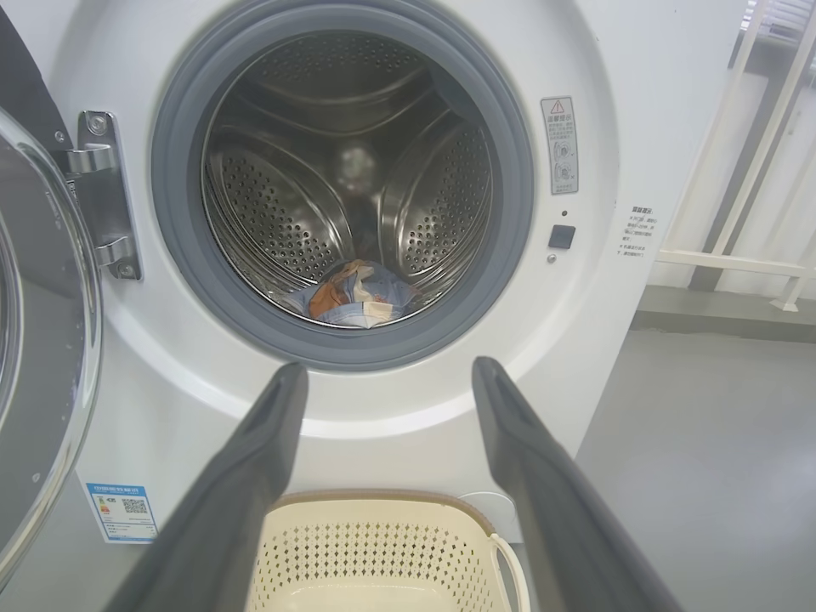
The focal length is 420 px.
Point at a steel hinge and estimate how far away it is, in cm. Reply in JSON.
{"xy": [103, 195], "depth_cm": 32.9}
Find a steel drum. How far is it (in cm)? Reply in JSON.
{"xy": [351, 170], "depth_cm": 68.3}
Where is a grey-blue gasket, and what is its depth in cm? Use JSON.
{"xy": [185, 170], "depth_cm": 34.1}
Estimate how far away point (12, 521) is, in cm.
20.1
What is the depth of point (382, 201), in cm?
70.8
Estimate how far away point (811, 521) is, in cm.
71.2
